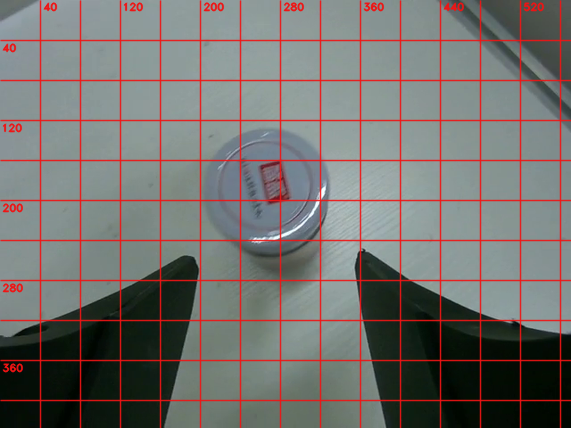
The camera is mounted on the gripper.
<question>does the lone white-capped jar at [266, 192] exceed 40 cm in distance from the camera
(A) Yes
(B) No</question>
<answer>(B) No</answer>
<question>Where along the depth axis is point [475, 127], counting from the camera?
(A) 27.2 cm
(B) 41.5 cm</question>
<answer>(A) 27.2 cm</answer>
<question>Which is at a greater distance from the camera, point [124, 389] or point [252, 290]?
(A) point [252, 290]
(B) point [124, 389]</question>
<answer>(A) point [252, 290]</answer>
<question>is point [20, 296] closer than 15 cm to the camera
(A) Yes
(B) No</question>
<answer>(B) No</answer>
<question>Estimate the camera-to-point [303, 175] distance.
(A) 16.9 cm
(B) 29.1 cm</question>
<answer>(A) 16.9 cm</answer>
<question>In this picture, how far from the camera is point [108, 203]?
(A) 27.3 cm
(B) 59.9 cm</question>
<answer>(A) 27.3 cm</answer>
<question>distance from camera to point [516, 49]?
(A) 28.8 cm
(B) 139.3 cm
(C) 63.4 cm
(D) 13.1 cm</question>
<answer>(A) 28.8 cm</answer>
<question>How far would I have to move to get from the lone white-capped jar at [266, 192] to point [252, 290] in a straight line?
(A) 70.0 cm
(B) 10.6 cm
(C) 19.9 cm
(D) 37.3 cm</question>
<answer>(B) 10.6 cm</answer>
